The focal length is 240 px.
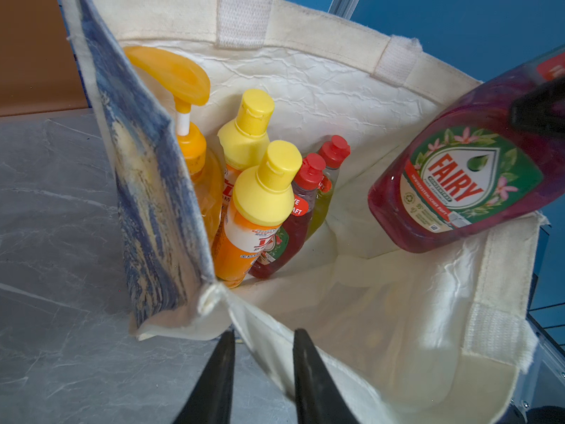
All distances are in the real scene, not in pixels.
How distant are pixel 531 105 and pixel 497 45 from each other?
1.463ft

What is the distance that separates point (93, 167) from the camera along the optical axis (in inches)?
14.08

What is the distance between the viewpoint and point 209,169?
0.614ft

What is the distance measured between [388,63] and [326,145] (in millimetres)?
89

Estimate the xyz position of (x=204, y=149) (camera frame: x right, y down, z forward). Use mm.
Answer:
(-56, -42, 165)

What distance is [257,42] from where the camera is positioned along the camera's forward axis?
0.174m

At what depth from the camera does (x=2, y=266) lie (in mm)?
256

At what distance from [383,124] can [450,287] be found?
168 mm

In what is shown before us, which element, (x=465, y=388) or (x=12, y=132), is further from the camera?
(x=12, y=132)

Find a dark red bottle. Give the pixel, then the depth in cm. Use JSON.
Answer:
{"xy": [467, 175], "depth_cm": 18.8}

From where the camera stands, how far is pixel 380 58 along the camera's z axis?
22.3 cm

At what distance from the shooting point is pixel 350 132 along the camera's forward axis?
0.281 meters

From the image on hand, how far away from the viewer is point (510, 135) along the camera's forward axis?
0.166 meters

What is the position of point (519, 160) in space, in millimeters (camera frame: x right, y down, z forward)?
(154, -32, 166)

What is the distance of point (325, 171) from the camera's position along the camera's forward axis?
280 mm

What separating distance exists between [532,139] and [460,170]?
0.131 ft

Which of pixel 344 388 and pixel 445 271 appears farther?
pixel 445 271

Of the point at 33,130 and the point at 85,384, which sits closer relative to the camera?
the point at 85,384
